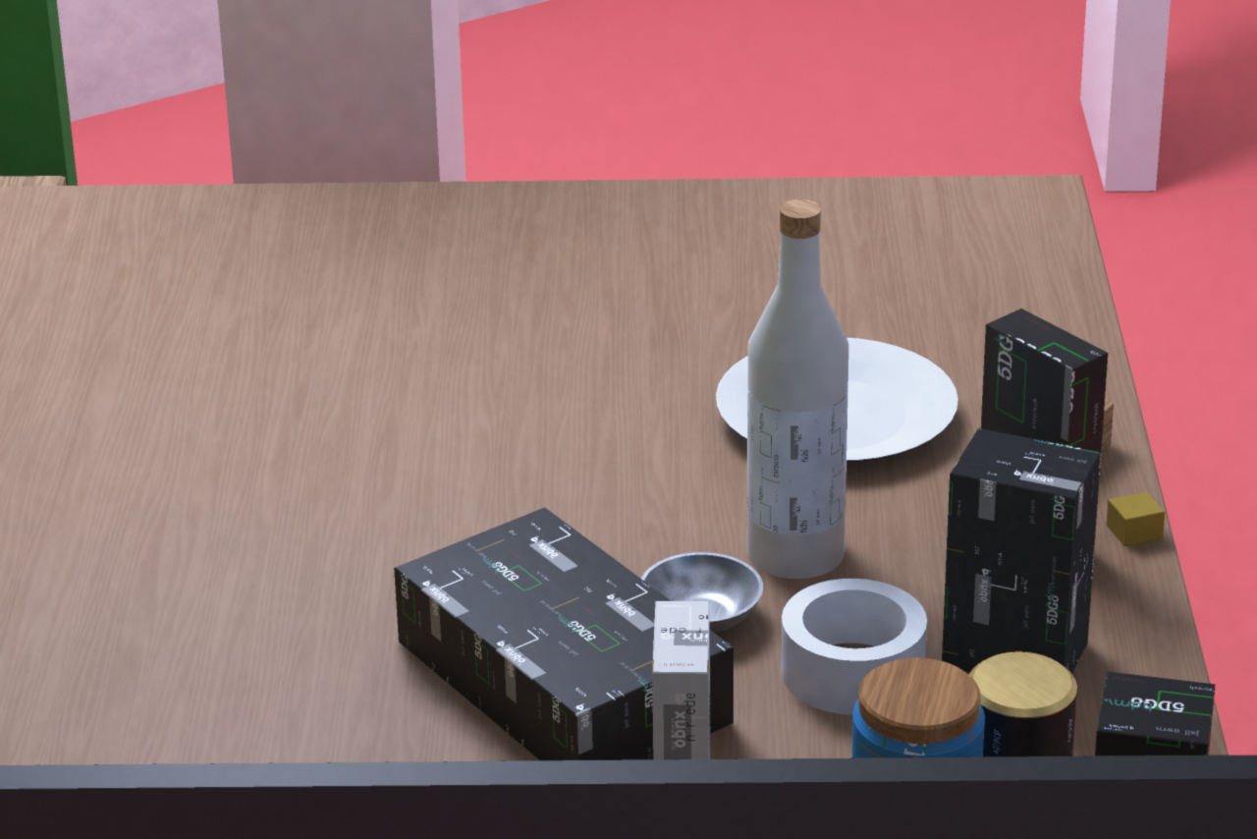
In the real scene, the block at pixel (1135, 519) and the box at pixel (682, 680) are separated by 0.55 metres, point to point.
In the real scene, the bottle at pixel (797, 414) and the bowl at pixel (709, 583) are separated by 0.15 metres, point to point.
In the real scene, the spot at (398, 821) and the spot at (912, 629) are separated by 0.75 metres, point to point.
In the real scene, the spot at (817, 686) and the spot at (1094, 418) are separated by 0.31 metres, point to point.
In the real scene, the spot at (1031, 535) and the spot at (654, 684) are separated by 0.35 metres, point to point.
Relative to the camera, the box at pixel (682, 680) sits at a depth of 2.11 metres.
